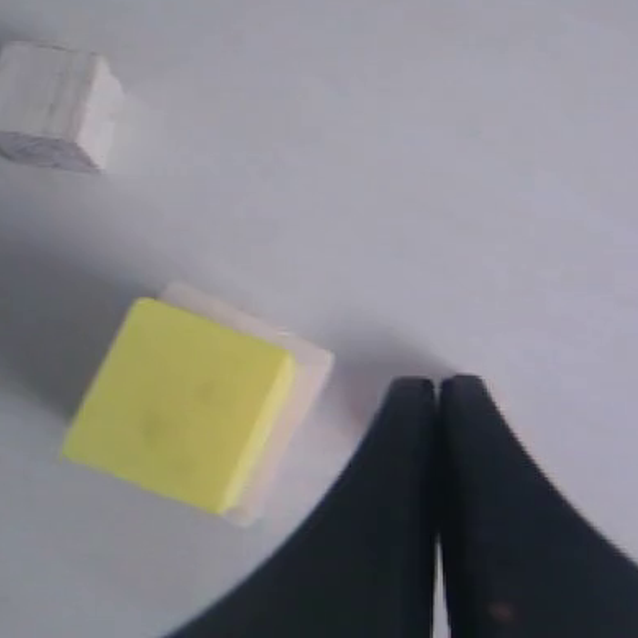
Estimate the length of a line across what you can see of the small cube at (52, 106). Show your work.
True size ≈ 6.4 cm
Endpoints: (38, 164), (66, 49)
Size in pixels = √((66 - 38)² + (164 - 49)²) = 118 px
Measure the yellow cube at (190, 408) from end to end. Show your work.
True size ≈ 6.5 cm
Endpoints: (98, 373), (266, 438)
Size in pixels = √((266 - 98)² + (438 - 373)²) = 180 px
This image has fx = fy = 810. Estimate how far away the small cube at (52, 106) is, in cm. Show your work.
Depth = focal length × true size / size in pixels = 810 × 6.4 / 118 = 43.9 cm
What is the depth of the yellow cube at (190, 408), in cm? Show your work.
Depth = focal length × true size / size in pixels = 810 × 6.5 / 180 = 29.2 cm
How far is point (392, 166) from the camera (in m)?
0.46
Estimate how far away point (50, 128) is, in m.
0.42
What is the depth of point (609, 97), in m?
0.48
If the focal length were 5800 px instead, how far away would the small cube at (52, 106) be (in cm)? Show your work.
Depth = focal length × true size / size in pixels = 5800 × 6.4 / 118 = 314.6 cm
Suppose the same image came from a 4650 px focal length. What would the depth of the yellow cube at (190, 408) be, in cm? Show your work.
Depth = focal length × true size / size in pixels = 4650 × 6.5 / 180 = 167.9 cm
